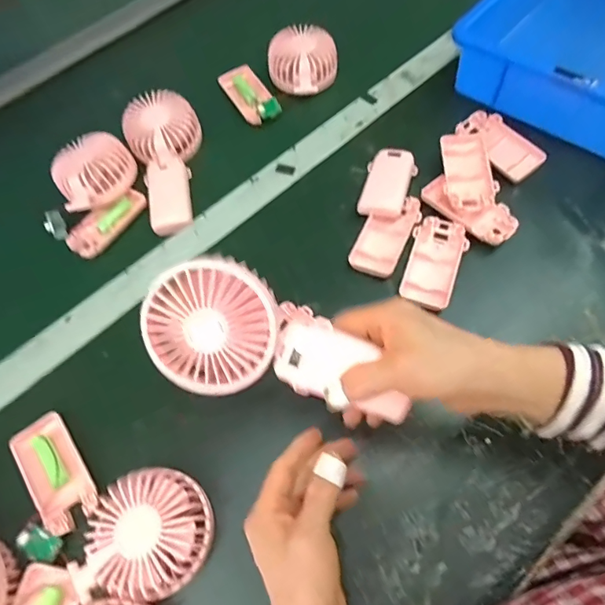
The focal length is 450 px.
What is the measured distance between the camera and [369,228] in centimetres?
45.8

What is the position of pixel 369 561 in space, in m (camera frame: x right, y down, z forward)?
(0.051, 0.196, 0.339)

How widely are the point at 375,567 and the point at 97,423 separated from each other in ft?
0.861

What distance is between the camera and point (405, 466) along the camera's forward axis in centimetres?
36.5

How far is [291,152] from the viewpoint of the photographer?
0.520 m

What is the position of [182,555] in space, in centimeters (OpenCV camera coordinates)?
(-8.5, 18.0, 31.8)

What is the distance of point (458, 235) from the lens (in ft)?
1.453

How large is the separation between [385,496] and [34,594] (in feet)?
0.903

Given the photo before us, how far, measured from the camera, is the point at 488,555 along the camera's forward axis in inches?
13.22

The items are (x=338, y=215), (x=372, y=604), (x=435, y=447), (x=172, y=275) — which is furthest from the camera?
(x=338, y=215)

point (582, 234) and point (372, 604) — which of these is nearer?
point (372, 604)

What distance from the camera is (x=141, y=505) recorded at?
327 millimetres

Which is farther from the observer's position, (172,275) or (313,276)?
(313,276)

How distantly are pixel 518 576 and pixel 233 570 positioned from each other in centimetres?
21.4

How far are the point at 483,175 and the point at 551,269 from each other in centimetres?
11.6

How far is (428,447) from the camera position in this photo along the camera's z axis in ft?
1.217

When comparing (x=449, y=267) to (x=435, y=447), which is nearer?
(x=435, y=447)

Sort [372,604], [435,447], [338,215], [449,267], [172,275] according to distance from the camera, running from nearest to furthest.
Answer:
[172,275] → [372,604] → [435,447] → [449,267] → [338,215]

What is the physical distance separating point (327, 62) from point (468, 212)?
279mm

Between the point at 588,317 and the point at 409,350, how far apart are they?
0.782 ft

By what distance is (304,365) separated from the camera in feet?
0.977

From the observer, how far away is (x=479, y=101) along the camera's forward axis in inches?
20.61

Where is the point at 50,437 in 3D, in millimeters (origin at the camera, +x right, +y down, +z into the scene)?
(-219, 117, 388)
